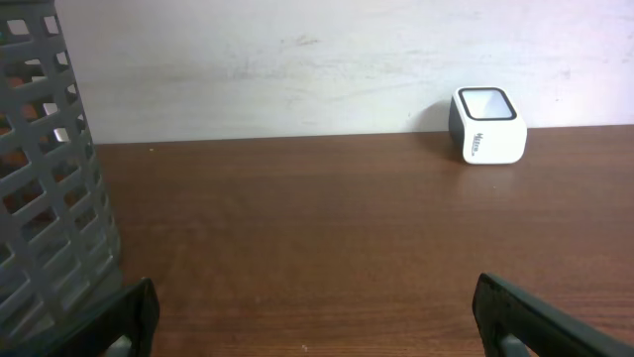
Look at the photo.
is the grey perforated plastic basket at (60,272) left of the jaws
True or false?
True
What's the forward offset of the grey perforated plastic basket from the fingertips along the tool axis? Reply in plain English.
About 11.5 cm, forward only.
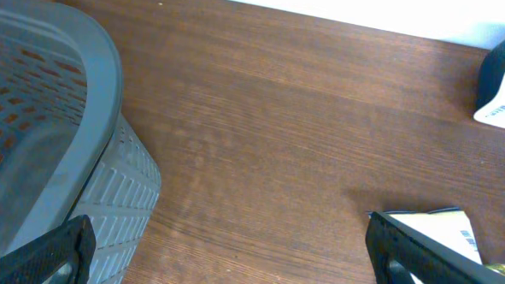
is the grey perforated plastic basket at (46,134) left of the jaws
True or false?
True
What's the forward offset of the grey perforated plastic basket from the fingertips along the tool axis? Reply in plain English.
About 30.1 cm, forward only.
